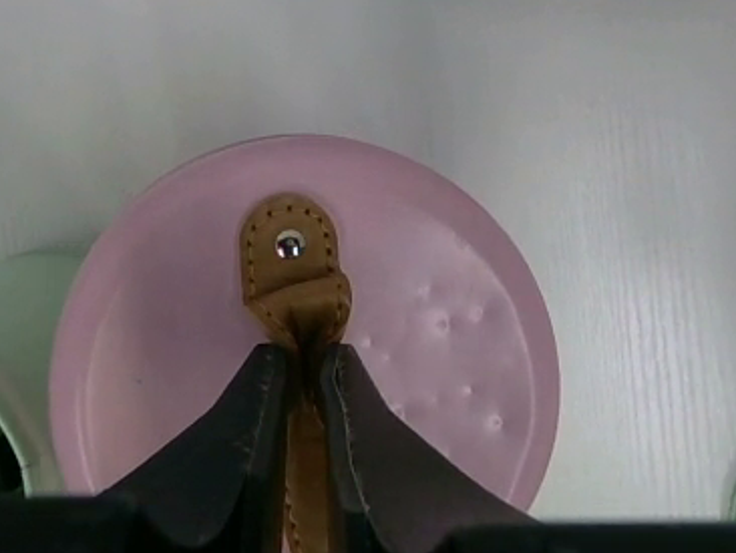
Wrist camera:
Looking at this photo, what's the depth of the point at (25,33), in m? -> 0.321
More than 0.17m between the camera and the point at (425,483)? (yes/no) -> no
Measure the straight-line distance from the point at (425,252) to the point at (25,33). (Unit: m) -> 0.244
